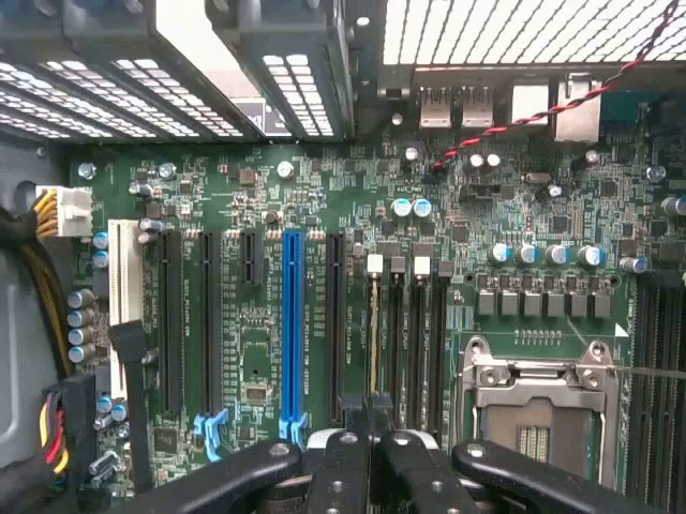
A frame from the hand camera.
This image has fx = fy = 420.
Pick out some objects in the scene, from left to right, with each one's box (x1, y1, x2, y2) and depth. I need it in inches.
- black cable bundle: [0, 192, 74, 380]; 6.5 in
- black cable bundle: [0, 454, 55, 514]; 6.2 in
- white power connector: [35, 185, 92, 237]; 7.7 in
- black power connector: [44, 373, 98, 490]; 8.0 in
- green computer motherboard: [71, 121, 684, 490]; 8.1 in

